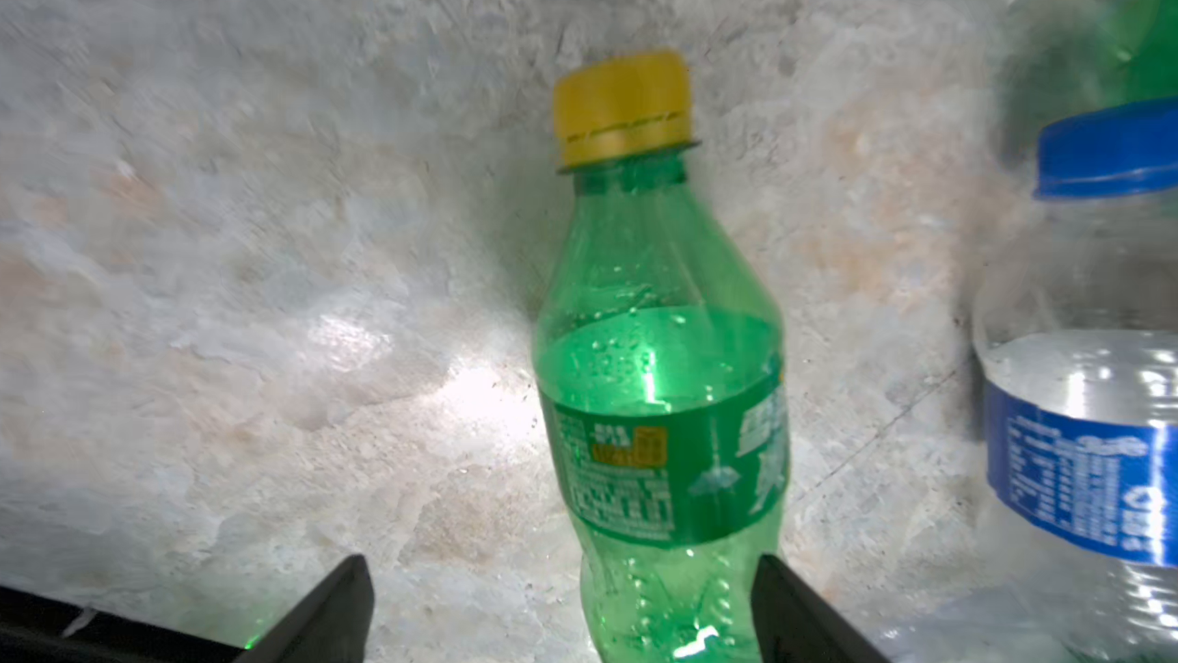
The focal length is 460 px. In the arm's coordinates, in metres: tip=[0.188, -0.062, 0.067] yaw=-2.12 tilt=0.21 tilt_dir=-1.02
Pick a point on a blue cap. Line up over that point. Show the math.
Blue cap: at (1083, 163)
Where the gripper would land: (538, 418)
Error right in the picture ≈ 0.137 m
Error up in the picture ≈ 0.077 m
Picture right, in the arm's axes = (cos(yaw), sin(yaw)) = (cos(-2.12), sin(-2.12)) = (-0.522, -0.853)
Picture up, in the arm's axes = (-sin(yaw), cos(yaw)) = (0.853, -0.522)
Move = error right · picture right + error up · picture up = 0.137 · (-0.522, -0.853) + 0.077 · (0.853, -0.522) = (-0.006, -0.157) m
Target = tip + move = (0.188, -0.062) + (-0.006, -0.157) = (0.182, -0.219) m
Length of the move = √((-0.006)² + (-0.157)²) = 0.157 m
Lined up already (within 0.02 m)? 0.157 ≥ 0.02, so no
